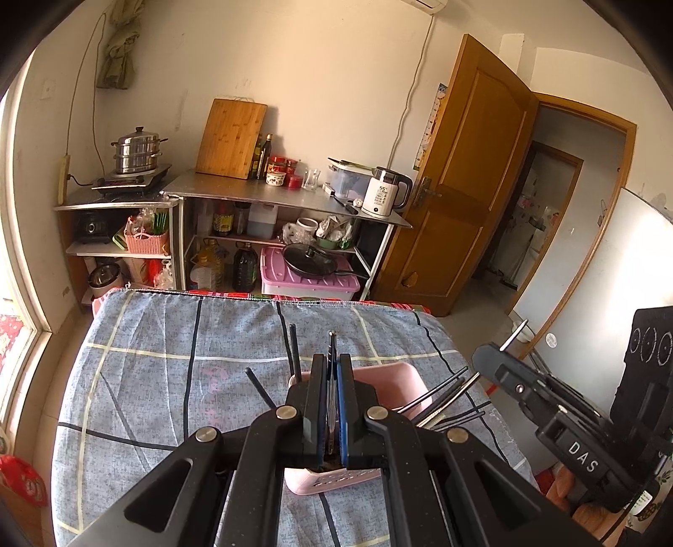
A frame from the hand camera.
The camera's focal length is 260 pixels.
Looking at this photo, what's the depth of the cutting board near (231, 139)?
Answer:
112.1 centimeters
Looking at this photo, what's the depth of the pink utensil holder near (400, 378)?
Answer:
29.1 centimeters
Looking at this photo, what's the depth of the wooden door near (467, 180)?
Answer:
128.7 centimeters
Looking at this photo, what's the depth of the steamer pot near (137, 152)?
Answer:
78.9 centimeters
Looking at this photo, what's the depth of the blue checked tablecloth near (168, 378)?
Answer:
31.5 centimeters
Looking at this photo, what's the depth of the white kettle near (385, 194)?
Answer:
114.1 centimeters
